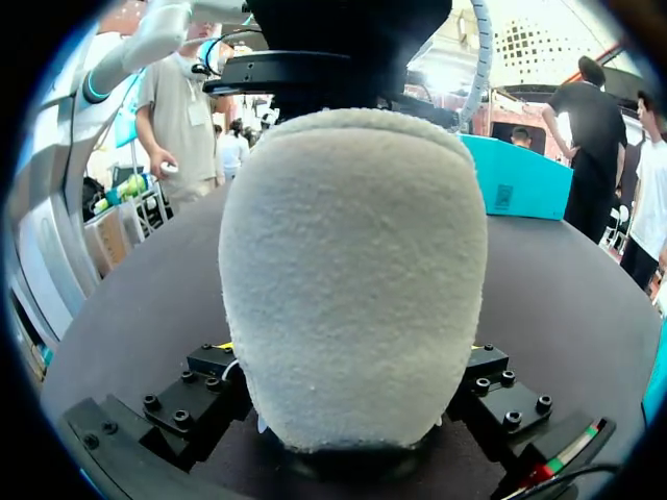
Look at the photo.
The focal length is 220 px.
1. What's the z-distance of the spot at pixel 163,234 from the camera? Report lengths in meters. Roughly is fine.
About 0.30 m
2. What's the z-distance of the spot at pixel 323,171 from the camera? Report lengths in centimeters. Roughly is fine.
About 4 cm
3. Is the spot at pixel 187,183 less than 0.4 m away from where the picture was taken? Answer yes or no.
No
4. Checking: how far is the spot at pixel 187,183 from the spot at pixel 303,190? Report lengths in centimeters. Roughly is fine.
About 89 cm
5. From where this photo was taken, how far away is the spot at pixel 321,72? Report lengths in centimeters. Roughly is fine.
About 7 cm
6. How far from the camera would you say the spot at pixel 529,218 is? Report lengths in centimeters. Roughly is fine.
About 34 cm
